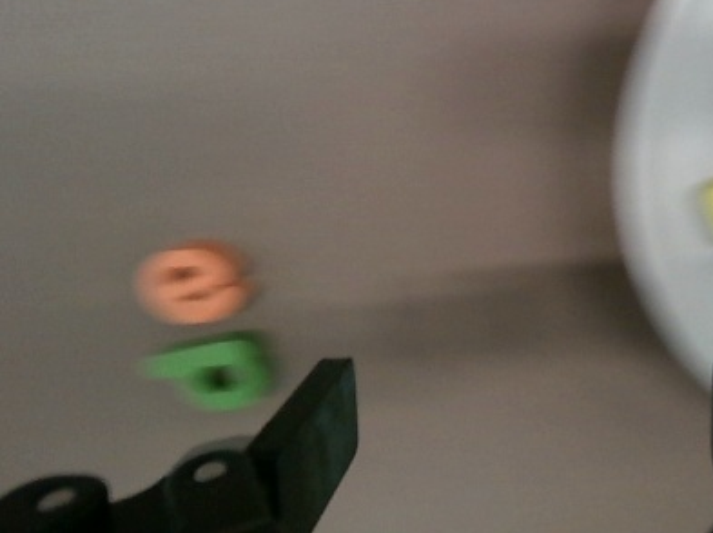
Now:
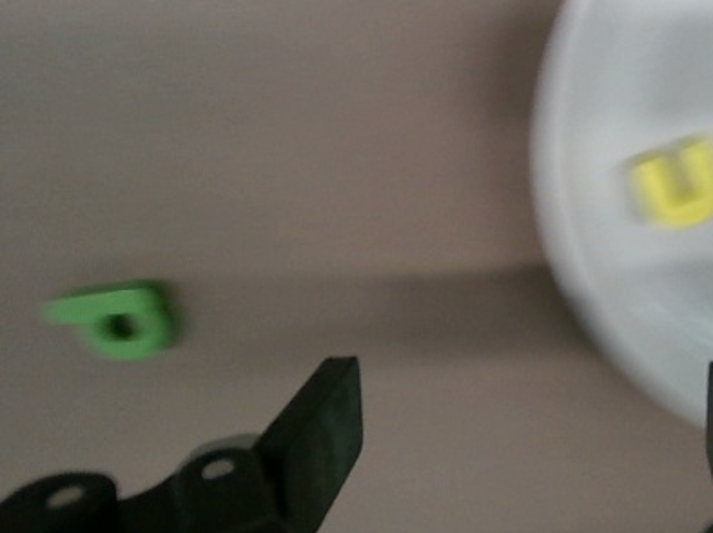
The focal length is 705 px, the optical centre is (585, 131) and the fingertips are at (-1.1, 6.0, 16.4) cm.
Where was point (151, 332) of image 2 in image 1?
[248, 382]
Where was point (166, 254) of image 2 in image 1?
[255, 301]
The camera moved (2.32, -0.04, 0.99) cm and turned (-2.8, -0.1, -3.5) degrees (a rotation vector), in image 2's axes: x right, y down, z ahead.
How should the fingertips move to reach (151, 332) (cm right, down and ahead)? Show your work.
In image 1: (248, 382)
Lens distortion: small
With the camera's turn undone = (248, 382) rotated by (2.8, 0.1, 3.5) degrees = (241, 323)
Shift in x = 241 - 151 = 90 px
Pixels from centre = 241 - 585 = -344 px
Depth = (focal length * move right - pixels from centre * move ahead) / shift = (705 * 2.32 - (-344) * 0.99) / 90 = (1635.6 - (-340.56)) / 90 = 1976.16 / 90 = 22.0 cm
Right of the camera ≈ -13.7 cm
Down from the camera ≈ 6.4 cm
Offset = (right, down, depth) - fingertips = (-13.7, 6.4, 22.0) - (-1.1, 6.0, 16.4) = (-12.6, 0.4, 5.6) cm
Between the fingers? no
